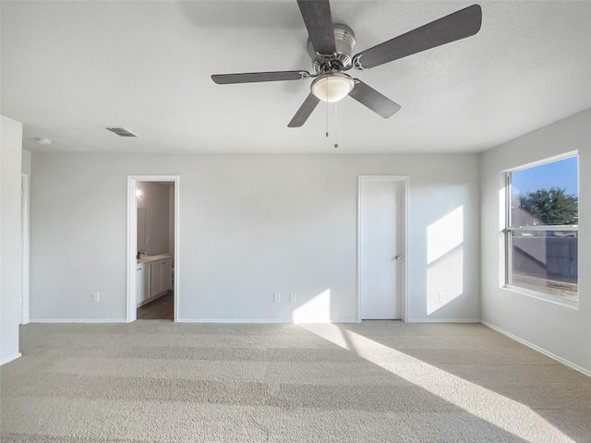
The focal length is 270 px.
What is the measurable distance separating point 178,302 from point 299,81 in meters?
3.48

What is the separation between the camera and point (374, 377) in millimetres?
2521

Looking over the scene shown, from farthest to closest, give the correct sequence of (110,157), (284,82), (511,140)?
(110,157), (511,140), (284,82)

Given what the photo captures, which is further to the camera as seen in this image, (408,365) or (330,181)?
(330,181)

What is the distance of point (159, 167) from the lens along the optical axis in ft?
13.4

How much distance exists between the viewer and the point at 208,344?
322 centimetres

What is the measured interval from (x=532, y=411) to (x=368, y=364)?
1277 millimetres

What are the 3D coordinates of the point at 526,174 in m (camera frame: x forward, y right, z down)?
(3.37, 2.90, -0.59)

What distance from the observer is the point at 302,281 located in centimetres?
404

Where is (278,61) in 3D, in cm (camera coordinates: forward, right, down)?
(180, -11, -108)

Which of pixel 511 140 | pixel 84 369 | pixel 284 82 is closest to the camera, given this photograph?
pixel 284 82

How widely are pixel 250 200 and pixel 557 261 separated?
383 centimetres

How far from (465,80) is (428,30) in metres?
1.17

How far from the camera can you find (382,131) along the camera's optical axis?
10.3 ft

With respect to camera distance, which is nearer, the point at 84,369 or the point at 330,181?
the point at 84,369

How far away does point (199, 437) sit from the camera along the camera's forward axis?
71.6 inches

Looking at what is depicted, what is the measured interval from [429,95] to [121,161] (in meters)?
4.18

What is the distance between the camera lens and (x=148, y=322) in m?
3.95

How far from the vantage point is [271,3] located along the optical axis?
4.46 ft

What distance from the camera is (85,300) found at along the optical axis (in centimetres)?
398

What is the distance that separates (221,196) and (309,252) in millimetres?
1594

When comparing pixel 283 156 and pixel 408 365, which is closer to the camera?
pixel 408 365

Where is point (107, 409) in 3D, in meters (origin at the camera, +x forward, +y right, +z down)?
(2.08, -1.46, 1.46)
